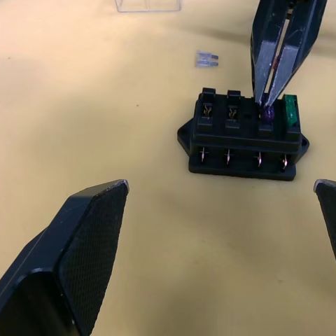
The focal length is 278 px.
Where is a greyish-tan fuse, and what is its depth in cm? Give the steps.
Location: (208, 59)
Opposite edges: (196, 59), (218, 59)
Apparent size = 218 − 196 = 22 px
Physical size ≈ 1.9 cm
Depth = focal length × physical size / apparent size = 278 × 1.9 / 22 = 24.0 cm
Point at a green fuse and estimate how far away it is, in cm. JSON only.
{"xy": [292, 111], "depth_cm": 15.3}
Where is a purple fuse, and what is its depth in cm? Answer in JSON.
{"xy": [267, 113], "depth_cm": 15.4}
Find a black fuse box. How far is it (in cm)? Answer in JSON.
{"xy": [241, 136], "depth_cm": 15.2}
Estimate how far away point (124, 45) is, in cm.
25.1
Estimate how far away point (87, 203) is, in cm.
7.1
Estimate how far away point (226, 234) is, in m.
0.147
